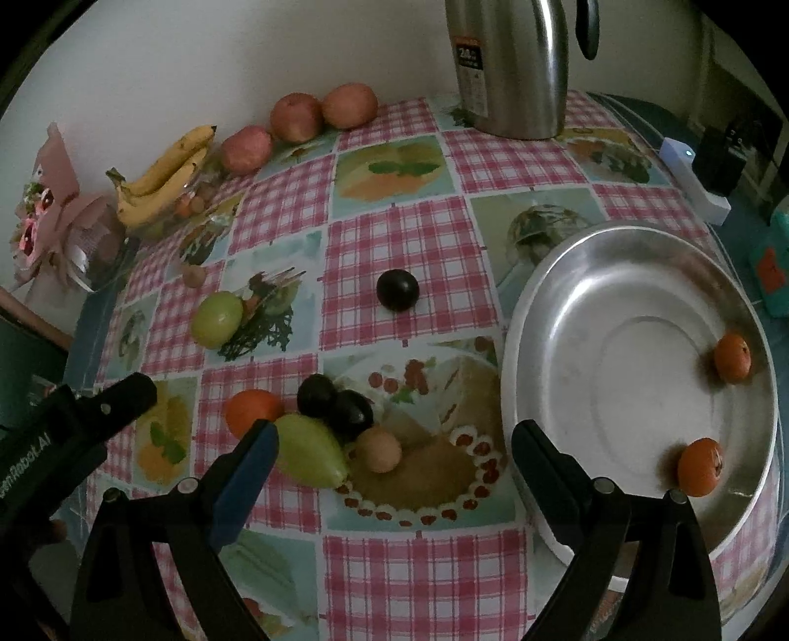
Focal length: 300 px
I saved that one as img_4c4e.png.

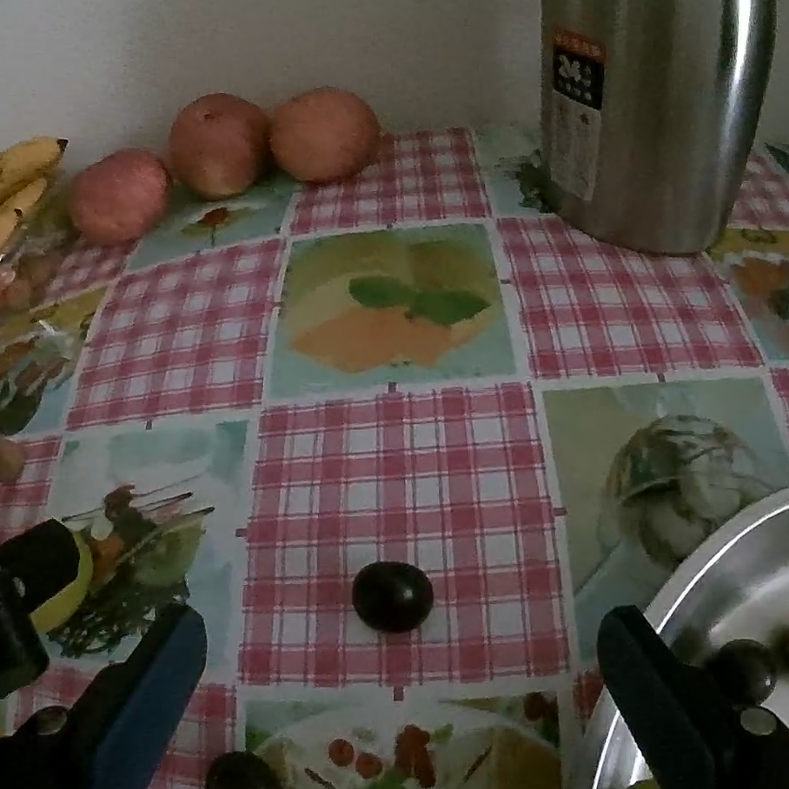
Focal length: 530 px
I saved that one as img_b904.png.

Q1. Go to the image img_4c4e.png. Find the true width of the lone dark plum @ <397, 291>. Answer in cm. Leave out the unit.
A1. 2.8

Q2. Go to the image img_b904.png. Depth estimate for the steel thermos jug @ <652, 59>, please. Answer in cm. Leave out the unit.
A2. 17.0

